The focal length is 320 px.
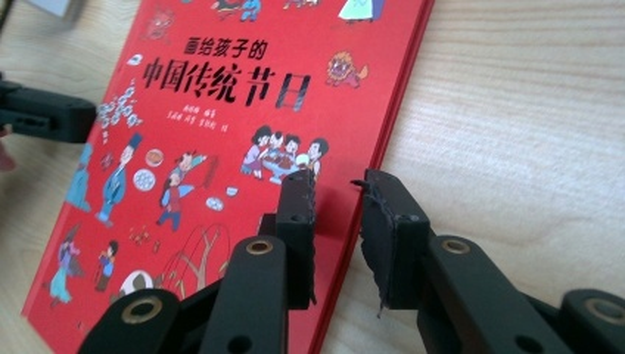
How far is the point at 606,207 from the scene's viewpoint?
8.5cm

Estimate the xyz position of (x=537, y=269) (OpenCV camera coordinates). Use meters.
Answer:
(0.063, 0.026, 0.089)

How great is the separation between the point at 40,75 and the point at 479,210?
34.1cm

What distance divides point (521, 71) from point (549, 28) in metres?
0.01

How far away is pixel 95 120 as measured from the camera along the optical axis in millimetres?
193

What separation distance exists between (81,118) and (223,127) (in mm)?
104

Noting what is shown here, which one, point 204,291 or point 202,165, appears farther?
point 202,165

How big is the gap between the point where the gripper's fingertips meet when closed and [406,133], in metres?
0.03

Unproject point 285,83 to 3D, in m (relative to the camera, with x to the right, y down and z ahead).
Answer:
(-0.010, -0.036, 0.123)

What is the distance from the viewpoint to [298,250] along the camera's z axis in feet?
0.23

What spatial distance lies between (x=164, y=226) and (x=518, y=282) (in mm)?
139

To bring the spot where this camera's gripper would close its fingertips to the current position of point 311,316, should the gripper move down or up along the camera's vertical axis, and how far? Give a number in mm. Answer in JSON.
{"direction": "down", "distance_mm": 41}

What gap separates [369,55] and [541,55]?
0.181 ft

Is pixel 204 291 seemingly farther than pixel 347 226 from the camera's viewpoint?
No

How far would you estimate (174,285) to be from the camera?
5.22 inches

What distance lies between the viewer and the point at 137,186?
0.16 meters

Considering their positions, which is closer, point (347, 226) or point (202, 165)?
point (347, 226)

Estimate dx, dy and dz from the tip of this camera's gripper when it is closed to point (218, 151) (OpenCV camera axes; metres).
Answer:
(-0.050, -0.018, 0.030)

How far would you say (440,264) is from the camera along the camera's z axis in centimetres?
6.3

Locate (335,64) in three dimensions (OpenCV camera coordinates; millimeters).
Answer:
(8, -40, 112)

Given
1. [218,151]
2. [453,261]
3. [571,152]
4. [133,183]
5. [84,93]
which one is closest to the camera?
[453,261]

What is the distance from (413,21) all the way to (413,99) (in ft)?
0.09

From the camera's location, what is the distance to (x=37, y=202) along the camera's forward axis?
226 mm

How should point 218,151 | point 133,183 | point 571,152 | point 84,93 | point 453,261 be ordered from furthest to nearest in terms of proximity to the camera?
point 84,93 → point 133,183 → point 218,151 → point 571,152 → point 453,261

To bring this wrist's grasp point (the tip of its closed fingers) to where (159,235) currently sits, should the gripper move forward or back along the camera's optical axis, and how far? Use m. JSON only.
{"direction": "forward", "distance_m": 0.035}

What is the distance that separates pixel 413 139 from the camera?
11.3cm

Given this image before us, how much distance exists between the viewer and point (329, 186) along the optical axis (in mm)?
100
